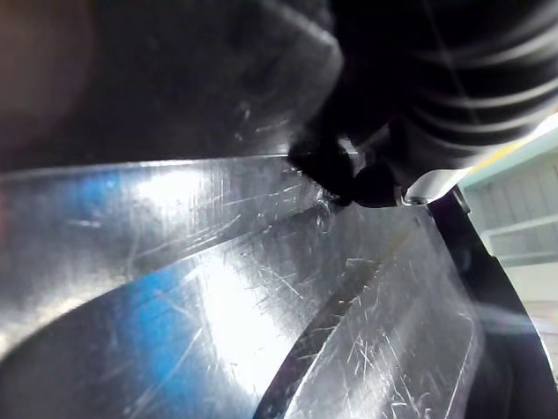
For this image, is the camera closer to the spot at pixel [482, 60] or not, when compared with the spot at pixel [49, 372]? Write 1 for yes and 0 for no. 0
Which one is farther, camera-wise: the spot at pixel [48, 388] or the spot at pixel [517, 73]? The spot at pixel [517, 73].
Estimate depth: the spot at pixel [524, 68]. Approx. 15.0 cm.
Need depth of the spot at pixel [54, 385] from the camera. Approx. 13.2 cm.
Need depth of the spot at pixel [487, 23] from the camera. Approx. 14.0 cm.
Please give distance of the spot at pixel [524, 68] from the spot at pixel [54, 385]. Approx. 30.4 cm.
